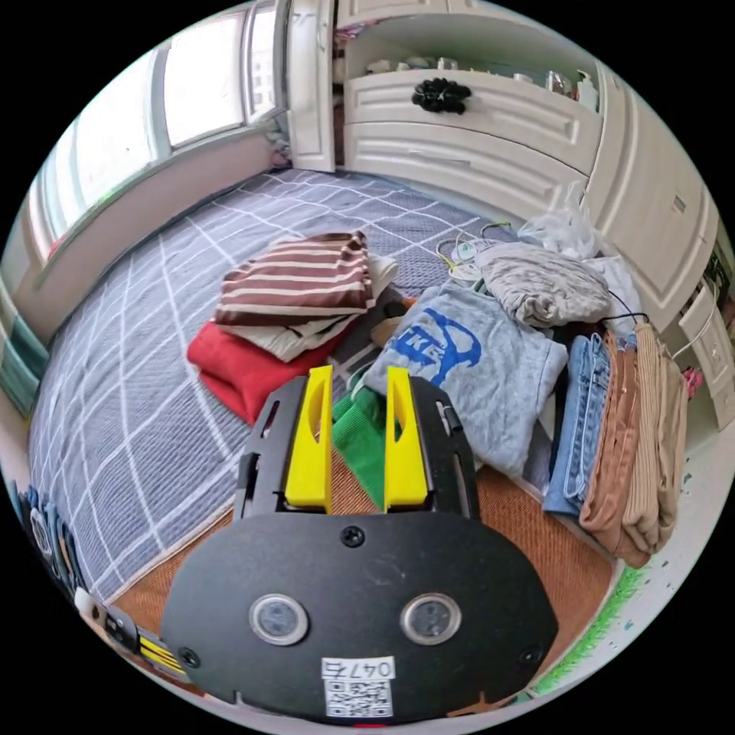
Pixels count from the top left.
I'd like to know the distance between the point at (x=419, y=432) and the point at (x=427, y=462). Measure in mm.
Close to 13 millimeters.

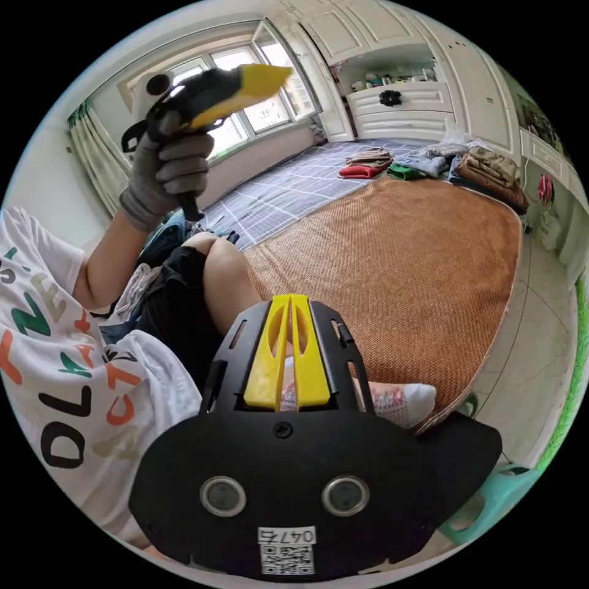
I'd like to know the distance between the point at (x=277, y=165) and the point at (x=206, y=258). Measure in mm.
Close to 2085 millimeters.

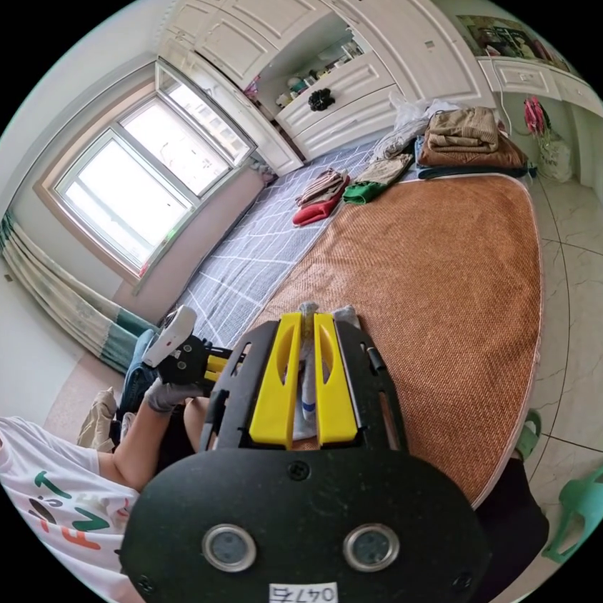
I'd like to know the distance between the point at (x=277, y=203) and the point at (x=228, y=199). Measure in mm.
Close to 899 millimeters.

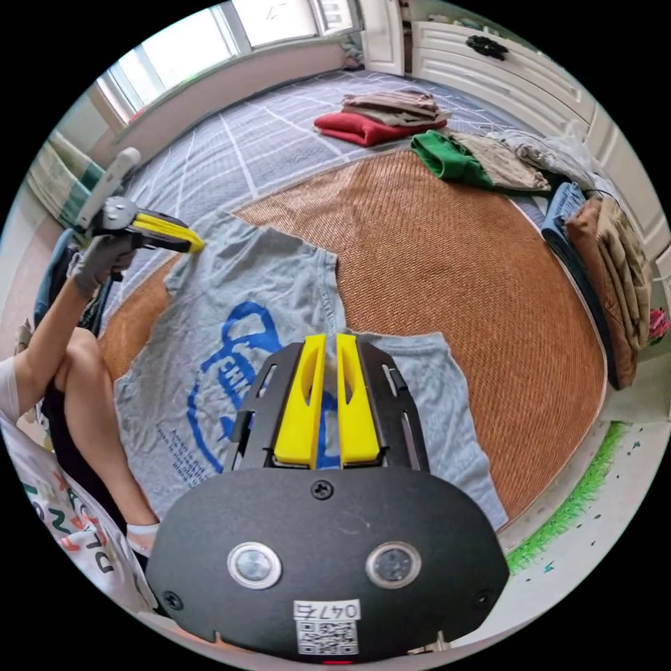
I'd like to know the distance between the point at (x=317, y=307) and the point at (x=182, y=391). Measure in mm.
Close to 229 millimeters.

